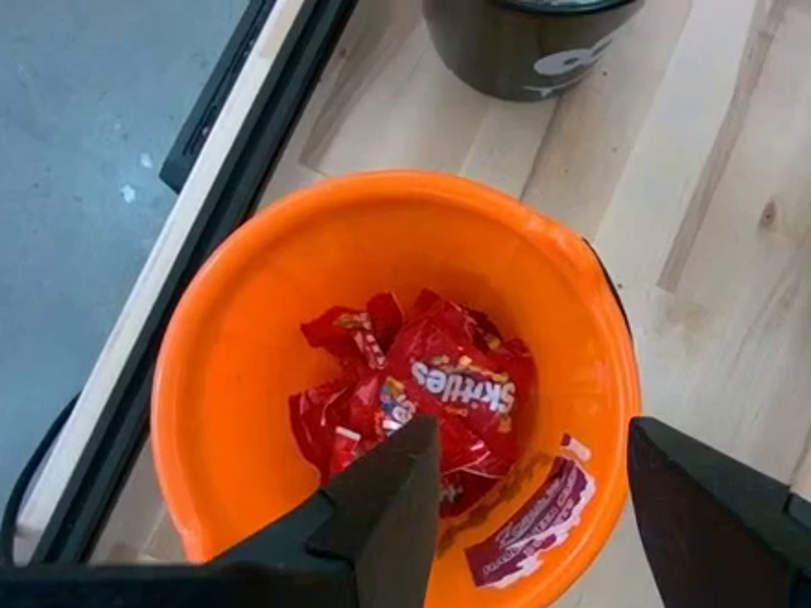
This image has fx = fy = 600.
Input: The round orange plastic bucket @ (397, 233), left or right of the fingertips, and how much? Give it in m.
Output: 0.044 m to the left
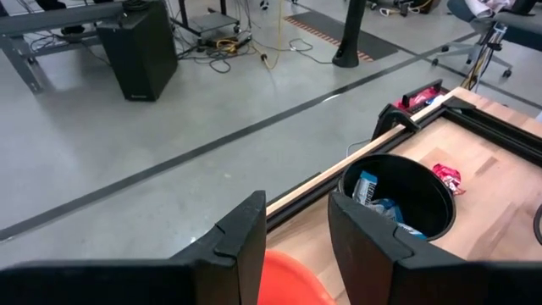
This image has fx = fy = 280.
Input: The black bucket @ (409, 185), left or right of the fingertips, and how much? Give it in m.
Output: 0.199 m to the right
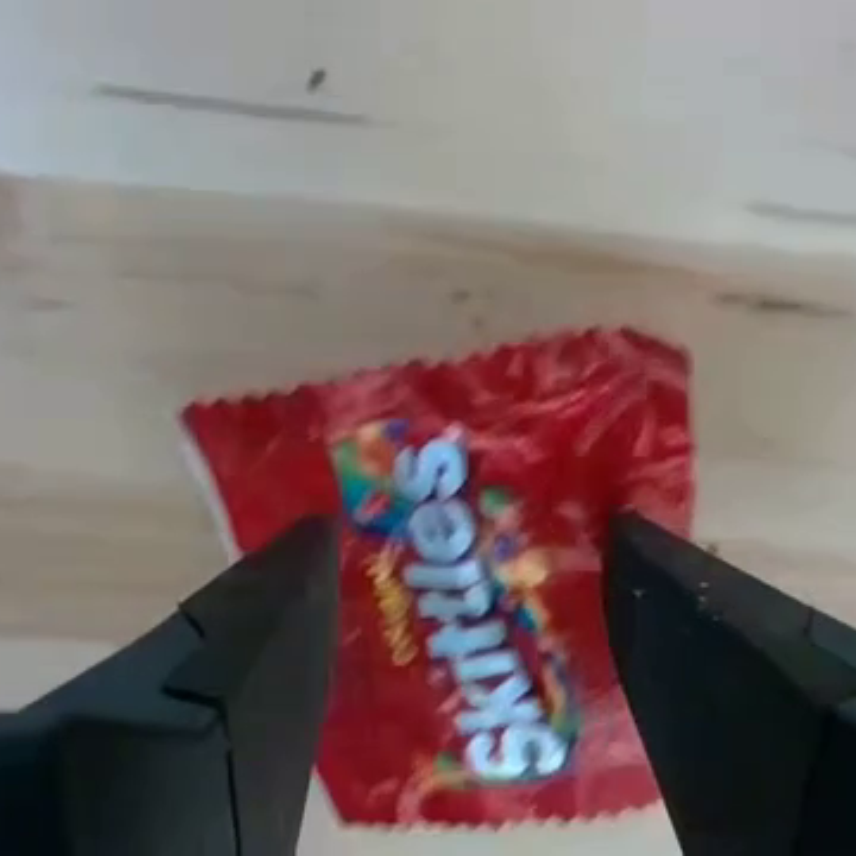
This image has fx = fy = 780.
Input: The red candy wrapper @ (474, 460), left or right of the fingertips, and how much? Give it in m.
Output: 0.003 m to the left
